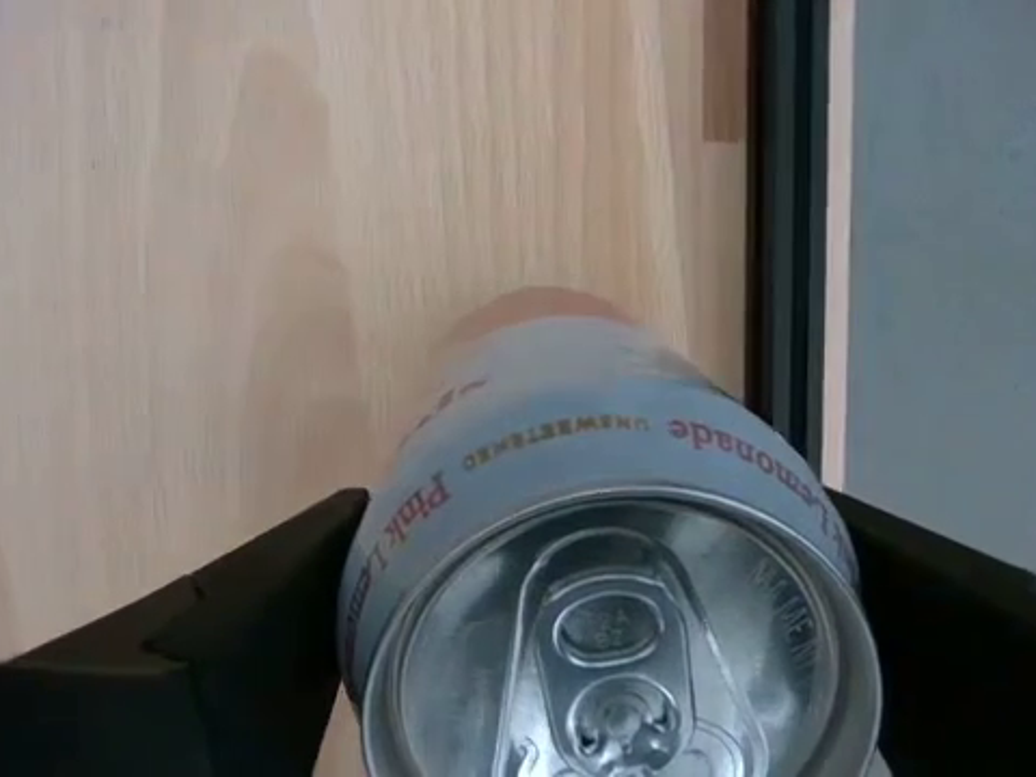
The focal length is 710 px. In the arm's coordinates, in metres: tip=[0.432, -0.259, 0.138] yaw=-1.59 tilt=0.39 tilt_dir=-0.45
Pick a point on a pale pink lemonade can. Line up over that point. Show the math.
Pale pink lemonade can: pixel (594, 626)
Going straight down, the gripper lands at: (595, 512)
Offset right in the image ≈ -0.008 m
Offset up in the image ≈ -0.008 m
Image right, in the arm's axes = (cos(yaw), sin(yaw)) = (cos(-1.59), sin(-1.59)) = (-0.019, -1.000)
Image up, in the arm's axes = (-sin(yaw), cos(yaw)) = (1.000, -0.019)
Move = offset right × image right + offset up × image up = -0.008 × (-0.019, -1.000) + (-0.008) × (1.000, -0.019) = (-0.008, 0.008) m
Goal = tip + move = (0.432, -0.259) + (-0.008, 0.008) = (0.424, -0.251) m
Length of the move = √((-0.008)² + 0.008²) = 0.011 m
Already lined up (within 0.02 m)? 0.011 < 0.02, so yes
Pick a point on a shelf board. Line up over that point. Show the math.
Shelf board: pixel (165, 257)
Going straight down, the gripper lands at: (595, 512)
Offset right in the image ≈ -0.089 m
Offset up in the image ≈ 0.051 m
Image right, in the arm's axes = (cos(yaw), sin(yaw)) = (cos(-1.59), sin(-1.59)) = (-0.019, -1.000)
Image up, in the arm's axes = (-sin(yaw), cos(yaw)) = (1.000, -0.019)
Move = offset right × image right + offset up × image up = -0.089 × (-0.019, -1.000) + 0.051 × (1.000, -0.019) = (0.053, 0.088) m
Goal = tip + move = (0.432, -0.259) + (0.053, 0.088) = (0.485, -0.171) m
Length of the move = √(0.053² + 0.088²) = 0.103 m
Already lined up (within 0.02 m)? 0.103 ≥ 0.02, so no
